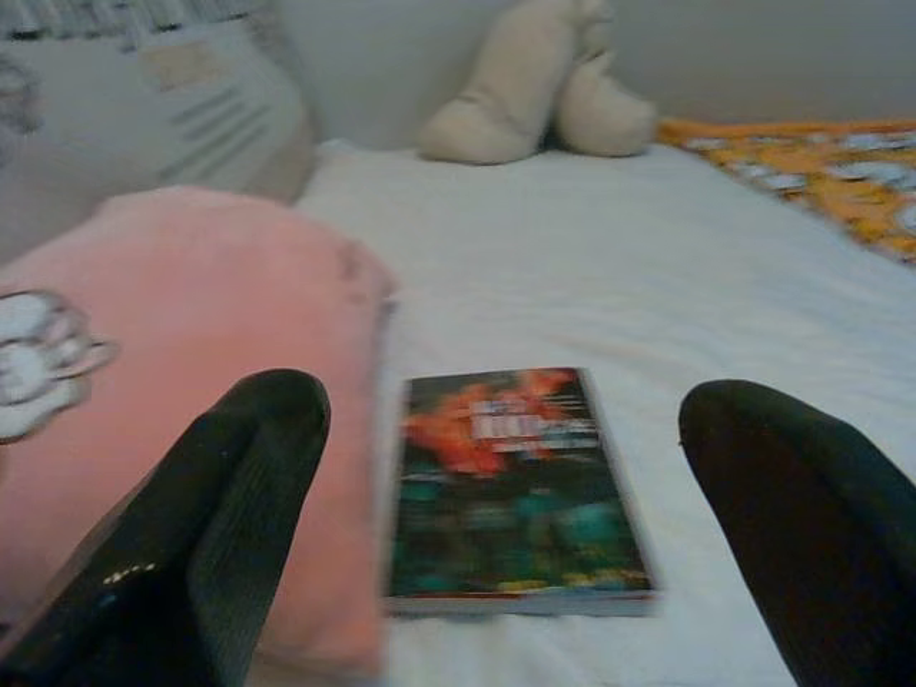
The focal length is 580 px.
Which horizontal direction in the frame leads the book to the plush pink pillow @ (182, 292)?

left

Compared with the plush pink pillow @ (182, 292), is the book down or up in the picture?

down

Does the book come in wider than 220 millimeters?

nope

